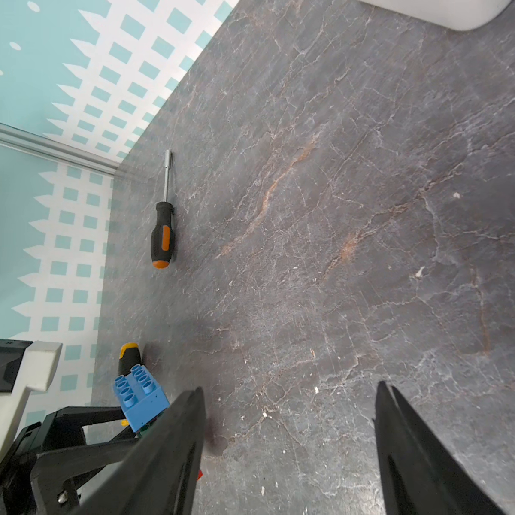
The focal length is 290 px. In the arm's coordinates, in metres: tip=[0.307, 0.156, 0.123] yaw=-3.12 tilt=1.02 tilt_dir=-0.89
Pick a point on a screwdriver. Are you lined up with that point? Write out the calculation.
Screwdriver: at (162, 241)
Spot straight below the gripper: (420, 380)
Gap right in the picture ~ -0.338 m
Gap up in the picture ~ 0.148 m
Picture right, in the arm's axes = (cos(yaw), sin(yaw)) = (cos(-3.12), sin(-3.12)) = (-1.000, -0.022)
Picture up, in the arm's axes = (-sin(yaw), cos(yaw)) = (0.022, -1.000)
Move = gap right * picture right + gap up * picture up = -0.338 * (-1.000, -0.022) + 0.148 * (0.022, -1.000) = (0.341, -0.141) m
Goal = tip + move = (0.307, 0.156) + (0.341, -0.141) = (0.648, 0.015) m
Distance to move = sqrt(0.341**2 + (-0.141)**2) = 0.369 m
Lined up (within 0.02 m)? 0.369 >= 0.02, so no
